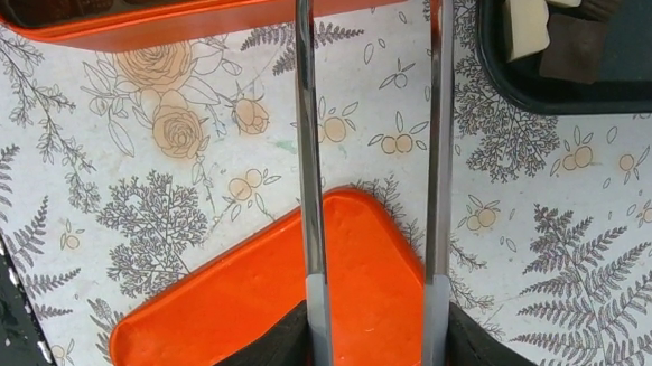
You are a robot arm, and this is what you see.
Give me the depth of the orange box near [147, 27]. Measure in cm. Answer in JSON.
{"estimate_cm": 20}
Is the dark chocolate near [573, 55]'s width under 1.2 centimeters? Answer in JSON.
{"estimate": false}
What is the distance between the camera and the dark chocolate near [573, 55]? Measure in cm. Answer in JSON.
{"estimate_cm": 22}
